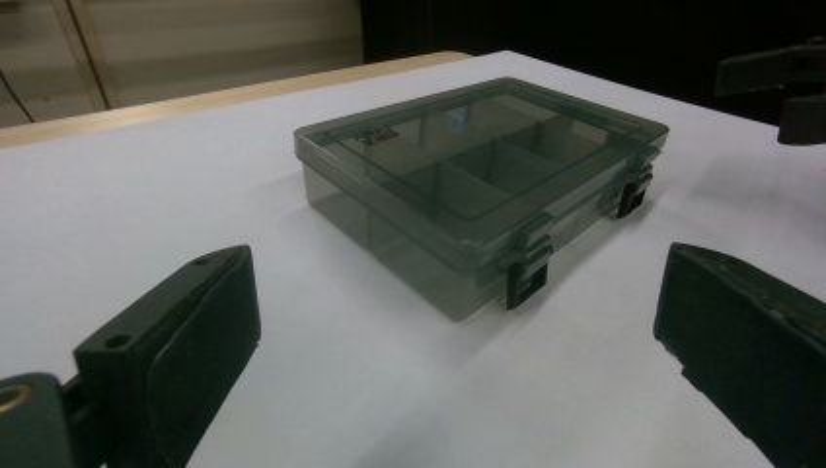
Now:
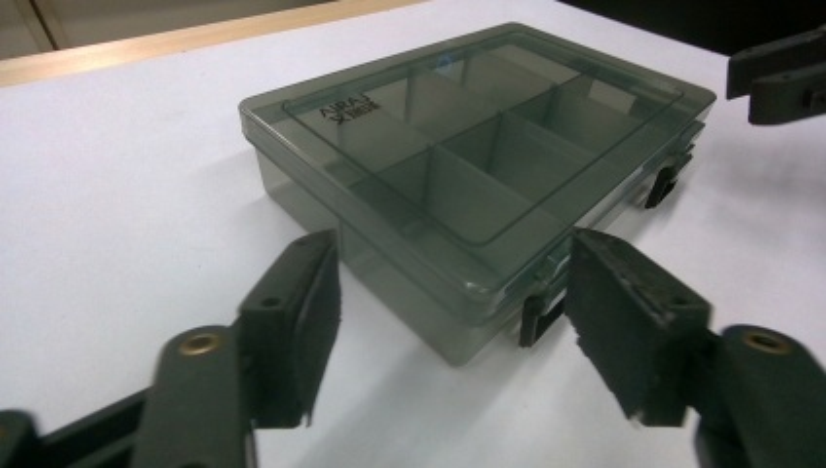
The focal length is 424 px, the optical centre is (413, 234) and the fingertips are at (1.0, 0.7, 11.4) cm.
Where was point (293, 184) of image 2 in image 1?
[331, 191]
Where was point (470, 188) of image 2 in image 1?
[467, 186]
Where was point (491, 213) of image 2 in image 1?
[482, 201]
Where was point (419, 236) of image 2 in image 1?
[429, 214]
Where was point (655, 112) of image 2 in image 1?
[616, 140]
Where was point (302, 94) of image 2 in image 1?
[341, 126]
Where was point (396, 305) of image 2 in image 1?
[412, 279]
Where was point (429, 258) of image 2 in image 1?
[436, 226]
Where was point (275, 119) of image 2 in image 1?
[321, 143]
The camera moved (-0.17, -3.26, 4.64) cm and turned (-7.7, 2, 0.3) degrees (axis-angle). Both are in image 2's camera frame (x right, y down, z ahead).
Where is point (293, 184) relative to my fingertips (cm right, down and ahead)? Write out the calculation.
Same point in image 1: (331, 191)
Lens distortion: small
With the camera's turn undone = (331, 191) rotated by (7.7, -2, -0.3) degrees = (313, 132)
Disparity in y = 132 - 184 = -52 px
Pixels from centre = 132 - 234 = -102 px
Depth = (focal length * move down - pixels from centre * move ahead) / disparity = (424 * (-3.26) - (-102) * 4.64) / (-52) = (-1382.24 - (-473.28)) / (-52) = -908.96 / (-52) = 17.5 cm
Right of the camera = (x - centre x) * depth / focal length = (293 - 413) * 17.5 / 424 = -5.0 cm
Down from the camera = (y - centre y) * depth / focal length = (184 - 234) * 17.5 / 424 = -2.1 cm
Offset = (right, down, depth) - fingertips = (-5.0, -2.1, 17.5) - (1.0, 0.7, 11.4) = (-6.0, -2.8, 6.1) cm
Between the fingers? no
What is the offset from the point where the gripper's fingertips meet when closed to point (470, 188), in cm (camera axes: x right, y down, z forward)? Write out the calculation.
Same point in image 1: (467, 186)
Lens distortion: small
With the camera's turn undone = (467, 186) rotated by (7.7, -2, -0.3) degrees = (453, 127)
Disparity in y = 127 - 188 = -61 px
Pixels from centre = 127 - 234 = -107 px
Depth = (focal length * move down - pixels from centre * move ahead) / disparity = (424 * (-3.26) - (-107) * 4.64) / (-61) = (-1382.24 - (-496.48)) / (-61) = -885.76 / (-61) = 14.5 cm
Right of the camera = (x - centre x) * depth / focal length = (470 - 413) * 14.5 / 424 = 1.9 cm
Down from the camera = (y - centre y) * depth / focal length = (188 - 234) * 14.5 / 424 = -1.6 cm
Offset = (right, down, depth) - fingertips = (1.9, -1.6, 14.5) - (1.0, 0.7, 11.4) = (0.9, -2.3, 3.1) cm
Between the fingers? no
